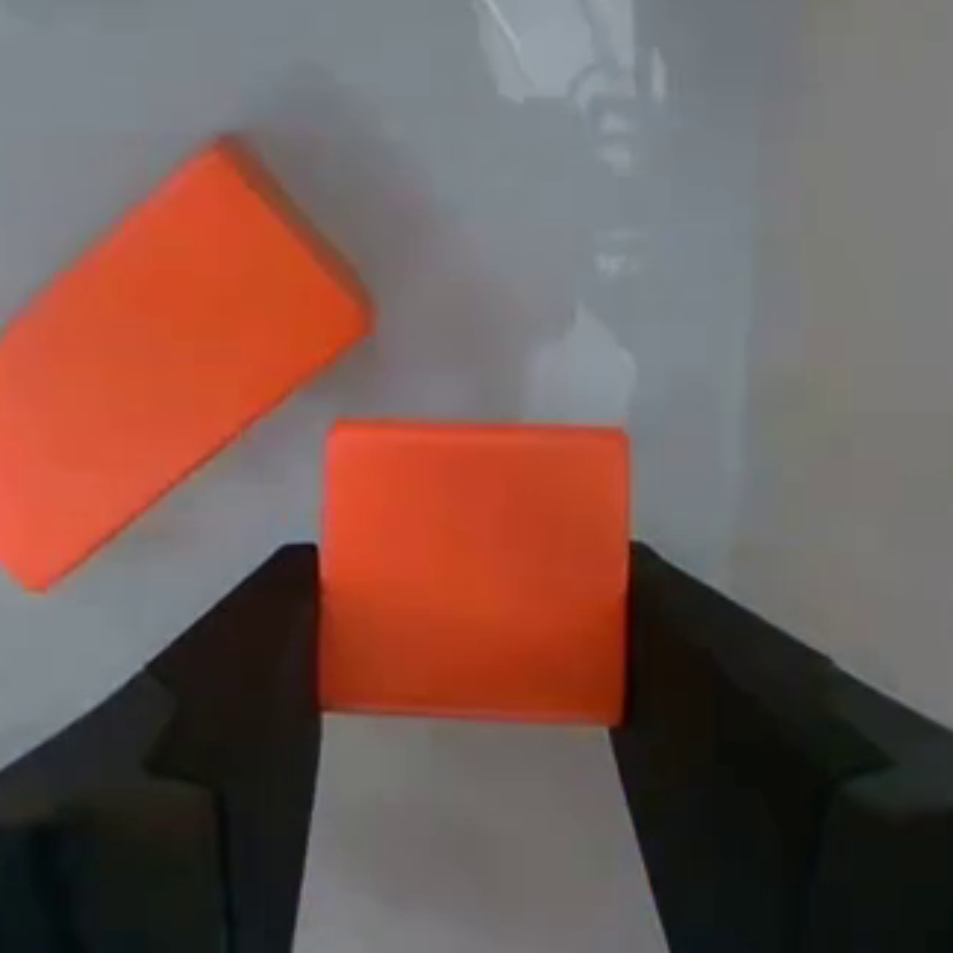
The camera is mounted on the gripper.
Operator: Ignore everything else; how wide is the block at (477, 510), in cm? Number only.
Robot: 2.9
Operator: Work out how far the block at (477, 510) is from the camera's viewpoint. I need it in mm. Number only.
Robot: 92
